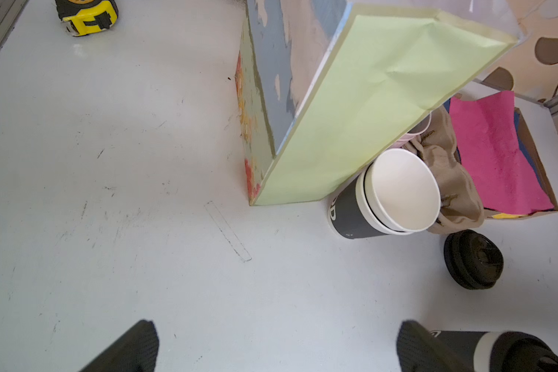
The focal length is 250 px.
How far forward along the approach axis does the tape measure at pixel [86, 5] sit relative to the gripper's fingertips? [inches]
13
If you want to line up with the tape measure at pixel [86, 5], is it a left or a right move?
left
